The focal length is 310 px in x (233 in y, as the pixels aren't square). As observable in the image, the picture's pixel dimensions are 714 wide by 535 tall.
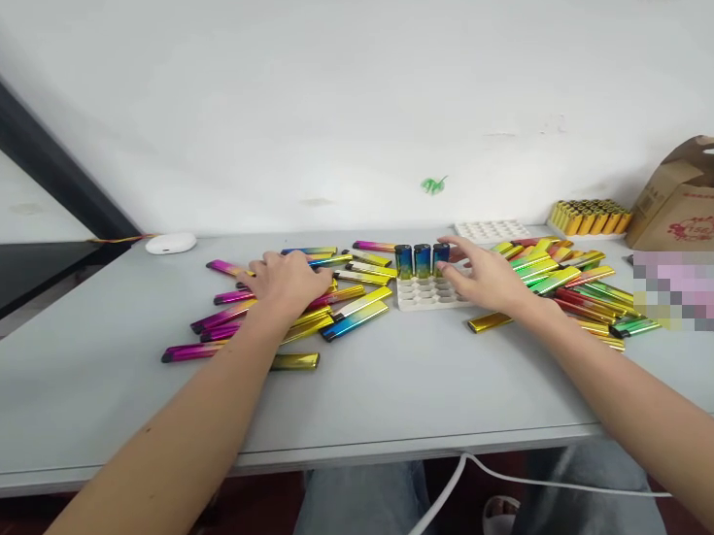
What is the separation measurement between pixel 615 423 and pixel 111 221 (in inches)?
29.55

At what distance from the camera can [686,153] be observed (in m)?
0.319

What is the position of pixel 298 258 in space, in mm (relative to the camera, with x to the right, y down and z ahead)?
(-66, -16, 408)

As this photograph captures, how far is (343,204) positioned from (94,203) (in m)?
0.381

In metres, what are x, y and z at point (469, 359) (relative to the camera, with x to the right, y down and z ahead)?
(0.115, 0.125, 0.311)

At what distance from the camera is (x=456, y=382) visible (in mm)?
296

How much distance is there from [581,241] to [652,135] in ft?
0.790

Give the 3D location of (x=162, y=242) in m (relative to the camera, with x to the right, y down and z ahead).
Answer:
(-0.283, -0.054, 0.557)

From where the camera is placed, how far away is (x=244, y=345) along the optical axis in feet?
1.026

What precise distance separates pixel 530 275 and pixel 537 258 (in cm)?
4.2

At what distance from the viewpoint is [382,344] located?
34.4cm

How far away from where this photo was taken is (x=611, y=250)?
410mm

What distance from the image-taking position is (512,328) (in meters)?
0.326

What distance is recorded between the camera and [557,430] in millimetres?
239

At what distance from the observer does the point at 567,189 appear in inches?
17.87

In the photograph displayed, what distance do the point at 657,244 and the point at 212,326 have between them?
24.70 inches

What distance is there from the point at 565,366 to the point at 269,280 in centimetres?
32.6

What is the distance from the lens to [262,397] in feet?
1.055
